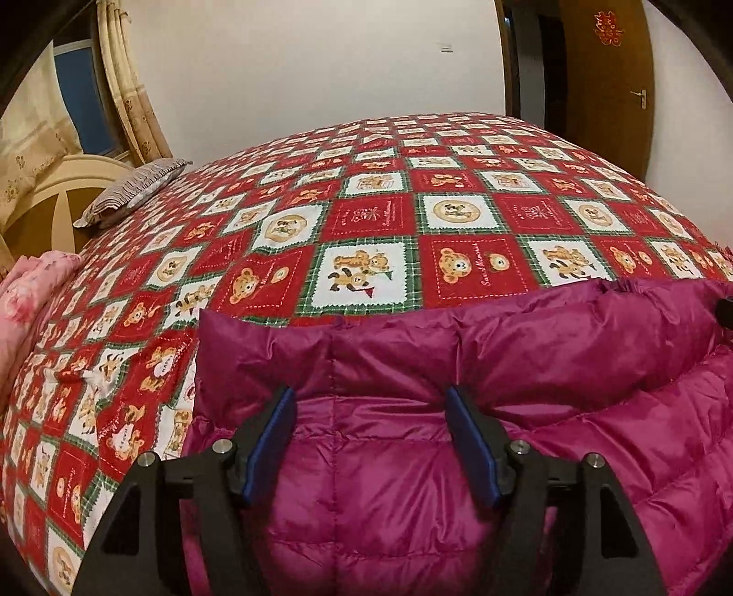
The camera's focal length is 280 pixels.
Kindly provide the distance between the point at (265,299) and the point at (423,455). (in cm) 17.7
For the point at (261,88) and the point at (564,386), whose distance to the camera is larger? point at (261,88)
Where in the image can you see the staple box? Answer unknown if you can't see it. unknown
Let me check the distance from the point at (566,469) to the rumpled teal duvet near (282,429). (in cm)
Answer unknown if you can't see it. unknown
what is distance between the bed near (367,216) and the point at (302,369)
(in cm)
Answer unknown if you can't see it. 20.9
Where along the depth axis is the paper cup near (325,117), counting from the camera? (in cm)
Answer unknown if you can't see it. unknown
